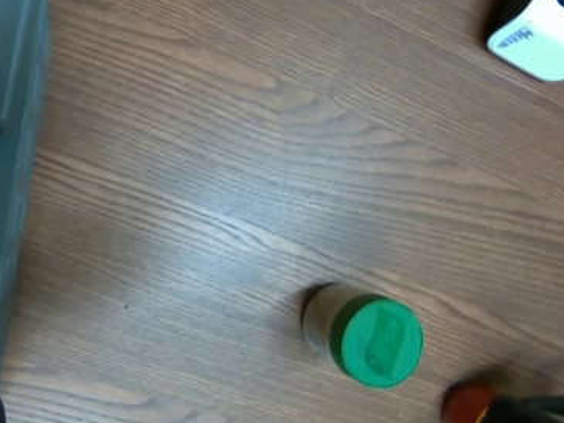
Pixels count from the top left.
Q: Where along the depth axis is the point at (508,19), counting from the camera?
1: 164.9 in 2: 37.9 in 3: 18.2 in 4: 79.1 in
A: 3: 18.2 in
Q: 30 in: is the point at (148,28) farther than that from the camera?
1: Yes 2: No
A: 2: No
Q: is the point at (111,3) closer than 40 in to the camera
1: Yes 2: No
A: 1: Yes
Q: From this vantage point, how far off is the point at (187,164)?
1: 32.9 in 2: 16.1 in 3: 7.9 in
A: 2: 16.1 in
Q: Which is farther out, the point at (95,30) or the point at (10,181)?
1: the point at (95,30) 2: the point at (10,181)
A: 1: the point at (95,30)
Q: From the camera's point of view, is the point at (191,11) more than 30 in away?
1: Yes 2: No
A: 2: No
